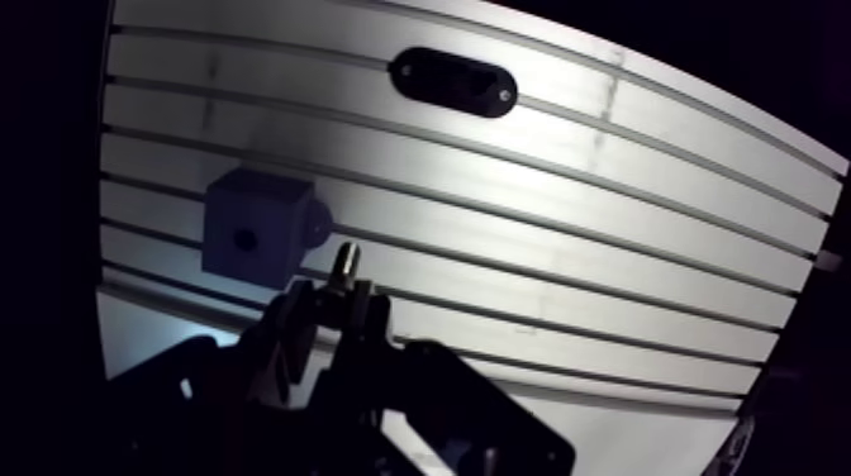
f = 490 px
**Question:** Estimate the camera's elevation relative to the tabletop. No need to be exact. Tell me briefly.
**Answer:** The camera is 41 cm above the tabletop.

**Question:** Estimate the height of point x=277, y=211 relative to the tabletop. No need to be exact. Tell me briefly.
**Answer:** Point x=277, y=211 is 7 cm above the tabletop.

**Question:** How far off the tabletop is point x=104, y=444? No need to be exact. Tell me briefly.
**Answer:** Point x=104, y=444 is 35 cm above the tabletop.

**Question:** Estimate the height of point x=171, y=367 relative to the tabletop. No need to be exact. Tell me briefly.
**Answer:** Relative to the tabletop, the height of point x=171, y=367 is 32 cm.

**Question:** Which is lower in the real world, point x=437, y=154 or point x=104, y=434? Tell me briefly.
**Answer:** Of point x=437, y=154 and point x=104, y=434, point x=437, y=154 is lower.

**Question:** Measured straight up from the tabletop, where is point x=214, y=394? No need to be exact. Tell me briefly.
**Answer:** Relative to the tabletop, the height of point x=214, y=394 is 33 cm.

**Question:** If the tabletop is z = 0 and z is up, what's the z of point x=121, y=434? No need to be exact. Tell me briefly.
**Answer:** Relative to the tabletop, the height of point x=121, y=434 is 34 cm.

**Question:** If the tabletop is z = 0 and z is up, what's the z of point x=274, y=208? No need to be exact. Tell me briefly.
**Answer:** Measured up from the tabletop, point x=274, y=208 is at 7 cm.

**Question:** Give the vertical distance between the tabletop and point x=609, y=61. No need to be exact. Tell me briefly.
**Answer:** Point x=609, y=61 is 0 cm above the tabletop.

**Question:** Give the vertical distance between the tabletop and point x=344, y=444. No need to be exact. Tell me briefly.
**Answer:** Point x=344, y=444 is 34 cm above the tabletop.

